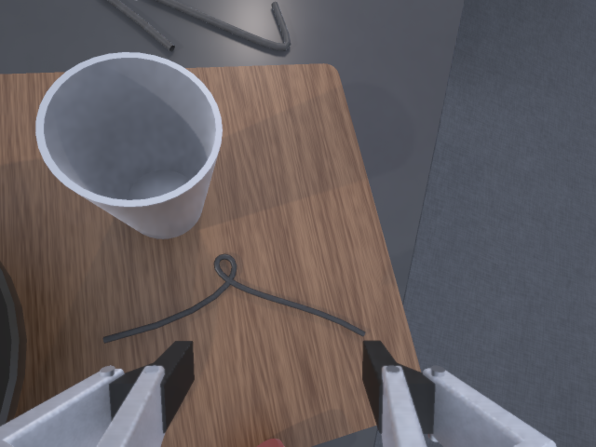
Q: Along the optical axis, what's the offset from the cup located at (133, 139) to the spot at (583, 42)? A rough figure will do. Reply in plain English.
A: The range offset of the spot at (583, 42) beyond the cup located at (133, 139) is 1651 millimetres.
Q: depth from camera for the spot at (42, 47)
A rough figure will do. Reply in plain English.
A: From the viewpoint of this photo, the spot at (42, 47) is 276 millimetres away.
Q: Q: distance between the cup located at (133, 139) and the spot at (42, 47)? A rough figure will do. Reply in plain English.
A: In the real scene, the cup located at (133, 139) and the spot at (42, 47) are separated by 134 millimetres, point to point.
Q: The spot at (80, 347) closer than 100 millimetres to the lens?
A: nope
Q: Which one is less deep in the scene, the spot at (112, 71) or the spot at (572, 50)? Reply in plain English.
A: Of the spot at (112, 71) and the spot at (572, 50), the lower depth value goes to the spot at (112, 71).
